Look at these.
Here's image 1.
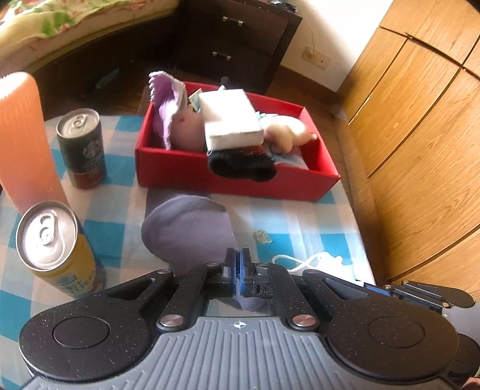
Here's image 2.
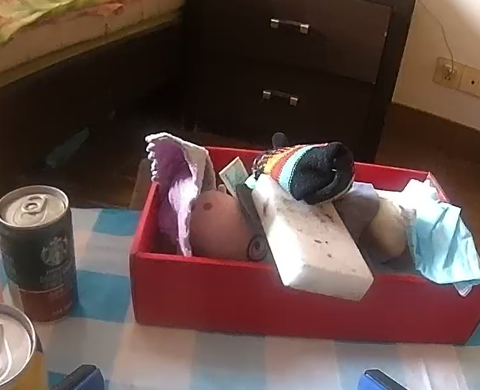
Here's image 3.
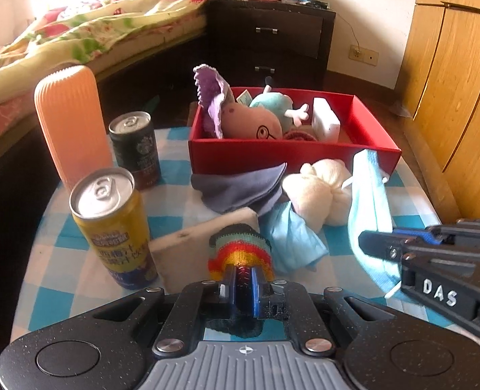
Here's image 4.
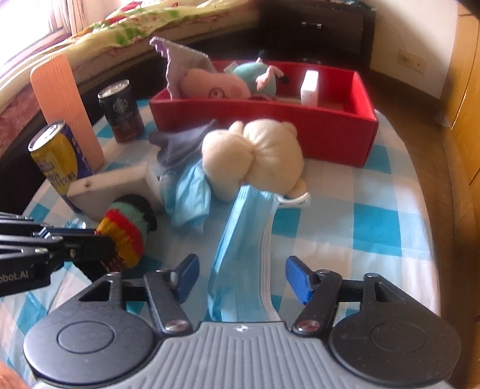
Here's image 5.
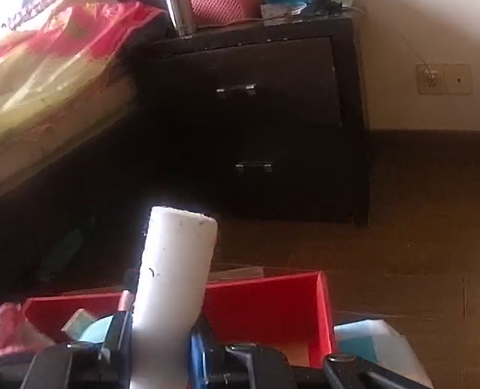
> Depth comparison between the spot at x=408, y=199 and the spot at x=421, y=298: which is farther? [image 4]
That's the spot at x=408, y=199.
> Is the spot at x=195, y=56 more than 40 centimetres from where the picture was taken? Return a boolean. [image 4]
False
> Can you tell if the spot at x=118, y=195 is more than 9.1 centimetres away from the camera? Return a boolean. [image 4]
True
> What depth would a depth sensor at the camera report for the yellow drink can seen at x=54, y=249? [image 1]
The camera is 10.1 centimetres from the yellow drink can seen at x=54, y=249.
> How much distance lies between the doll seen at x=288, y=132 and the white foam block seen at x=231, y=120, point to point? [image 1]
It's about 11.9 centimetres.
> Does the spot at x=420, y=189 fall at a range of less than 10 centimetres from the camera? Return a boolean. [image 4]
False
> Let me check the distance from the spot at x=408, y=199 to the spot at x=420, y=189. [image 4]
Roughly 4.1 centimetres in a straight line.
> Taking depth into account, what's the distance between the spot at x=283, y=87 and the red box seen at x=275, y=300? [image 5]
Roughly 65.8 centimetres.
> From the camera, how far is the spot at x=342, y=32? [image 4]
About 62.9 centimetres.
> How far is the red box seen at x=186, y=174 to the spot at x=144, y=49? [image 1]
roughly 76.5 centimetres
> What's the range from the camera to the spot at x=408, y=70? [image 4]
Looks like 78.4 centimetres.
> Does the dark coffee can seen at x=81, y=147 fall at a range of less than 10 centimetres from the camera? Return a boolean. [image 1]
False
